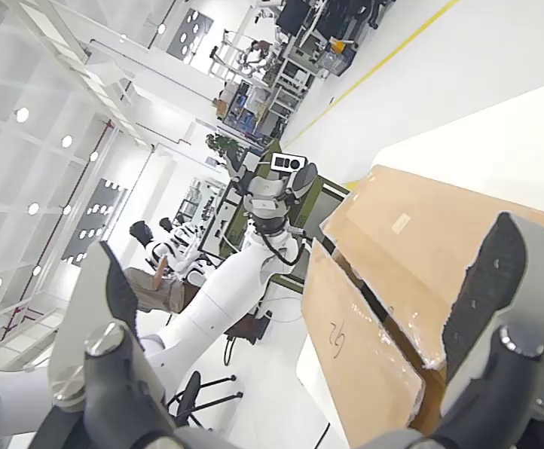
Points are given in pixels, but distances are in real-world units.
Determine the distance from the point at 240,93 to the point at 169,97. Answer: roughly 3.7 ft
i need the depth for the point at 524,38 Answer: roughly 5.2 ft
How long would a straight line from the point at 524,38 to the point at 450,178 be? Answer: roughly 5.4 ft
which of the point at 168,41 and the point at 450,178 does the camera see from farther away Answer: the point at 168,41
how about the point at 169,97, is it farther than 27 ft from the camera
True or false? Answer: false
For this image, determine the depth of the point at 240,93. Answer: roughly 19.7 ft
Now find how far the point at 168,41 is from the point at 463,80. Answer: roughly 20.1 ft
What's the distance from my viewpoint to the point at 525,363? Answer: roughly 0.2 ft
